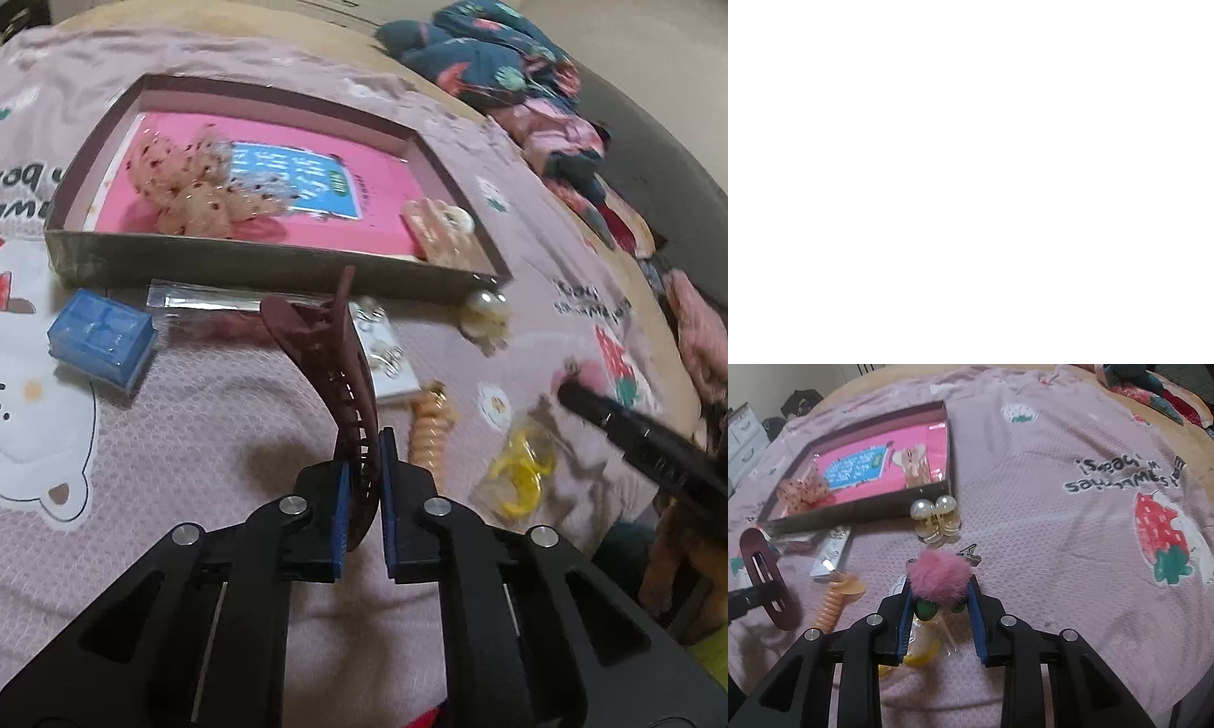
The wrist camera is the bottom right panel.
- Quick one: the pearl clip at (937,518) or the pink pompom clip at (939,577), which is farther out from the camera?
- The pearl clip sits farther back.
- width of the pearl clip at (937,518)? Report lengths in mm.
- 41 mm wide.
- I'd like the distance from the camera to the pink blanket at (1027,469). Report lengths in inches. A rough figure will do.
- It's 8 in away.
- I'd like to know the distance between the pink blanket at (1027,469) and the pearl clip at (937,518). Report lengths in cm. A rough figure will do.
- Estimated: 12 cm.
